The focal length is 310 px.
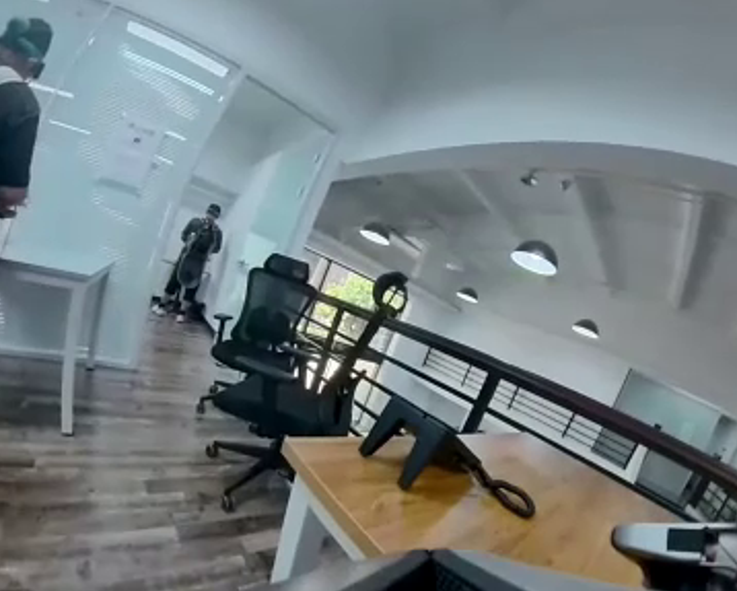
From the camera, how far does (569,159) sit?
1.439m

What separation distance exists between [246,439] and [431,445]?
165.7 cm

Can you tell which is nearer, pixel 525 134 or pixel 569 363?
pixel 525 134

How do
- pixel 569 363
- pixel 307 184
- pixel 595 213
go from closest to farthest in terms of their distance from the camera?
pixel 307 184
pixel 595 213
pixel 569 363

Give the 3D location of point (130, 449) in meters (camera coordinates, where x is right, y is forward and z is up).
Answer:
(-1.153, 1.195, -0.631)

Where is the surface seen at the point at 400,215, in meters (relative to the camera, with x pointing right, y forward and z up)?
(0.538, 5.656, 1.428)

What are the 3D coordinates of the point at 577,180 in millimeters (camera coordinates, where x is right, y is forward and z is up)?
(2370, 3292, 1515)

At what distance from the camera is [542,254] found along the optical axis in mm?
2820

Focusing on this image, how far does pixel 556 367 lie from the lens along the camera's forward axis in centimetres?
508.0

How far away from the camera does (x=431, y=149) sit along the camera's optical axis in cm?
208.5

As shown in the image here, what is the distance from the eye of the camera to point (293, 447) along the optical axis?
0.408 metres

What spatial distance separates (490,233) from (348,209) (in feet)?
7.950

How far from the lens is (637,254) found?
365.3cm

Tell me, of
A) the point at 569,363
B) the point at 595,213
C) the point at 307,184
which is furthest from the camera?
the point at 569,363

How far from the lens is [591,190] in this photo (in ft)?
10.809

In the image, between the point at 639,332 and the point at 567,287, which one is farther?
the point at 567,287

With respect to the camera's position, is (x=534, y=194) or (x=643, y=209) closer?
(x=643, y=209)

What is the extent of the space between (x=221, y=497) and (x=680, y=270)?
546.2cm

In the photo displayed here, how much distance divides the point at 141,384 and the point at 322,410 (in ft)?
5.039

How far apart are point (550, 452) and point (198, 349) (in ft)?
10.809

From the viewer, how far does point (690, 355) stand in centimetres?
348.6

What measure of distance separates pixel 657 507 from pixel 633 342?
5.183 meters

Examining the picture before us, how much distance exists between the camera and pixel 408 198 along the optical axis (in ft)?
18.209
